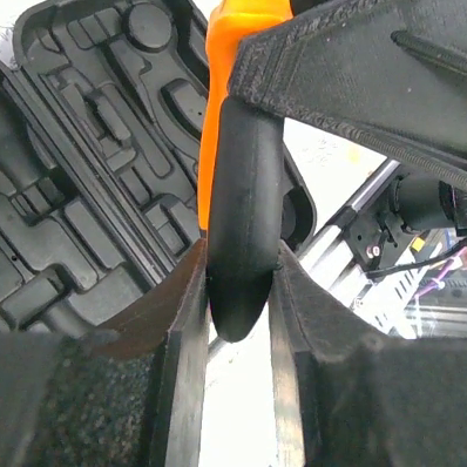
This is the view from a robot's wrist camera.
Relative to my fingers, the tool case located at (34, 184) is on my left.
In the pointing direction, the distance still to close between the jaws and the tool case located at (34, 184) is 10.4 centimeters.
